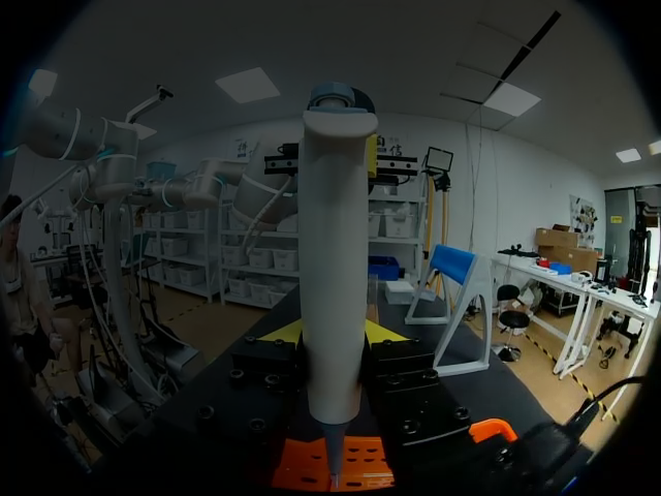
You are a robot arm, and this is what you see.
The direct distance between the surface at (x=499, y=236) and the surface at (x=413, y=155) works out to 166 cm.
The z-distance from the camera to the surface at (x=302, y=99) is 233 cm.
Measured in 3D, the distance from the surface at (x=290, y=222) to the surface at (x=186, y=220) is 186 cm.
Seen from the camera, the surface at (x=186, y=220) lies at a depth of 277 cm.
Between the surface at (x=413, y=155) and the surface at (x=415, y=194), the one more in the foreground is the surface at (x=415, y=194).
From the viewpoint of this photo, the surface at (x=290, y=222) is 232 cm away.
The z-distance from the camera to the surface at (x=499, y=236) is 242 cm.
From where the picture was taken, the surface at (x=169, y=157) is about 311 cm away.
